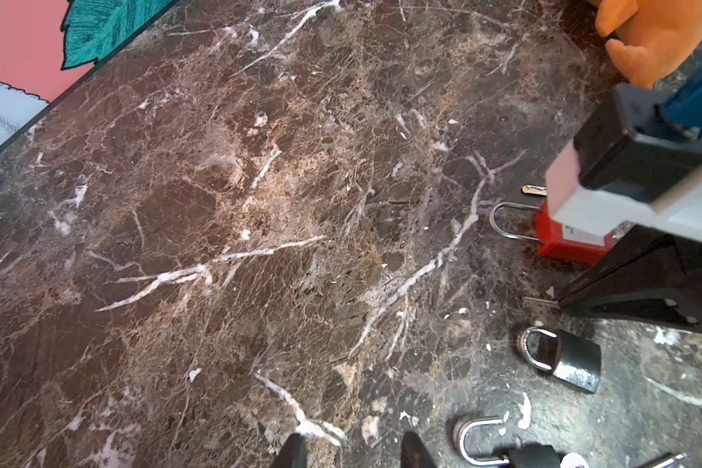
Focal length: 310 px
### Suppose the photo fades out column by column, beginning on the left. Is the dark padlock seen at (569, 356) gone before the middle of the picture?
no

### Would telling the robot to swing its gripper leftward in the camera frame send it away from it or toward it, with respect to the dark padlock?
away from it

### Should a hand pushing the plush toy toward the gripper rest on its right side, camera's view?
yes

